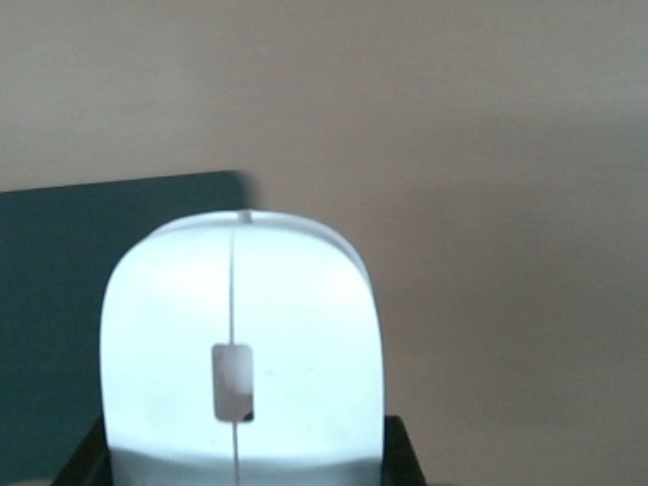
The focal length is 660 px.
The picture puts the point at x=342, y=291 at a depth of 124 millimetres.
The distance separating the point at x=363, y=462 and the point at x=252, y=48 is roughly 226 millimetres.
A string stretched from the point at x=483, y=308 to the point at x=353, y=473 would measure 210 millimetres.
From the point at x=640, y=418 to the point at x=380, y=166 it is 179 millimetres.
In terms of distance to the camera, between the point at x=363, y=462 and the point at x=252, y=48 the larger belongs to the point at x=252, y=48.
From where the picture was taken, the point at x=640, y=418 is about 336 millimetres away.
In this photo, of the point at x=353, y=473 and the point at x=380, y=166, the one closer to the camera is the point at x=353, y=473.
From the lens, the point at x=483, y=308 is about 328 millimetres away.
